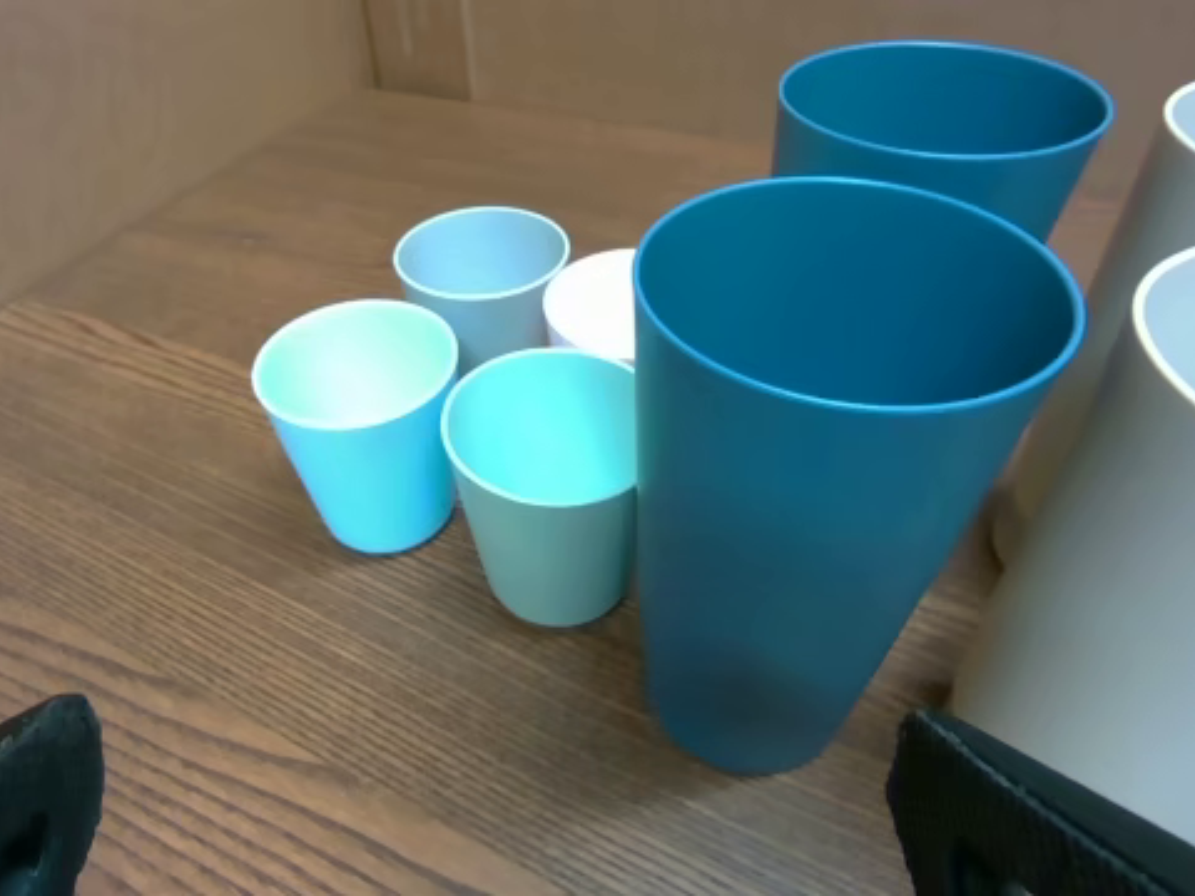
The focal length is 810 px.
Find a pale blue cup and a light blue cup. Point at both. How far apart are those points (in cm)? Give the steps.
Pale blue cup: at (481, 257), depth ~ 38.7 cm
Light blue cup: at (354, 372), depth ~ 33.8 cm
Offset in the image plane ~ 7.9 cm
Depth offset = 38.7 - 33.8 = 4.9 cm
Total distance = sqrt(offset in the image plane**2 + depth offset**2) = sqrt(7.9**2 + 4.9**2) = 9.3 cm
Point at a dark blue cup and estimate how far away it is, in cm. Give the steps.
Position in the image: (862, 319)
Opposite edges: (645, 642), (922, 192)
Apparent span = sqrt((922 - 645)**2 + (642 - 192)**2) = 528 px
True span ~ 14.4 cm
Distance from the camera = focal length * true span / apparent span = 810 * 14.4 / 528 = 22.1 cm
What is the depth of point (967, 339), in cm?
19.7
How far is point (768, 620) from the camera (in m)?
0.197
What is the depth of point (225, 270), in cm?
52.0
